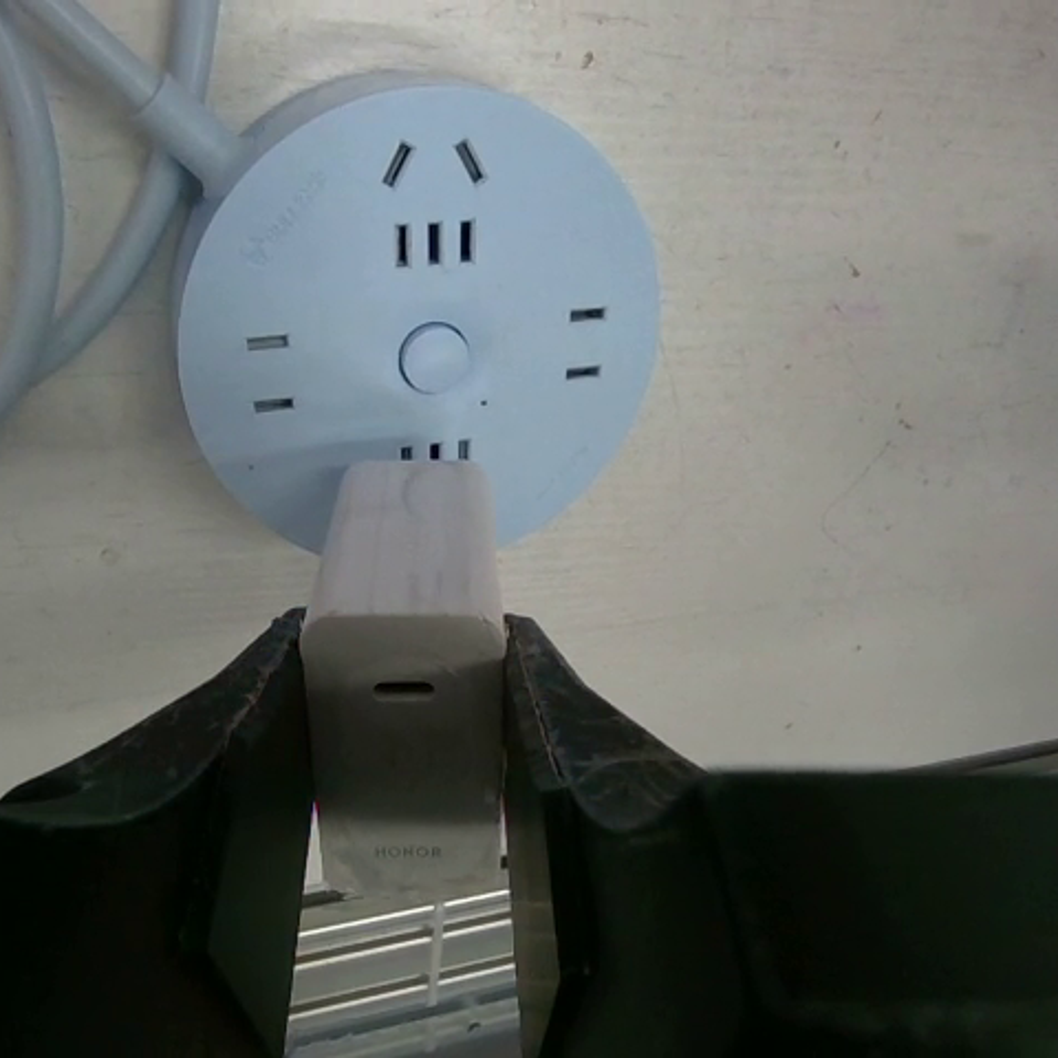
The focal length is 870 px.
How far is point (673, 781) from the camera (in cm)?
7.7
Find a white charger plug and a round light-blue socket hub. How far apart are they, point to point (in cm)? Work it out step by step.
White charger plug: pixel (404, 580), depth ~ 12.7 cm
Round light-blue socket hub: pixel (417, 331), depth ~ 17.1 cm
Offset across the image ~ 4.7 cm
Depth offset = 17.1 - 12.7 = 4.4 cm
Total distance = sqrt(offset across the image**2 + depth offset**2) = sqrt(4.7**2 + 4.4**2) = 6.4 cm
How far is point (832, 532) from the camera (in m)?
0.274
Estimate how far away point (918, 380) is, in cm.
25.2
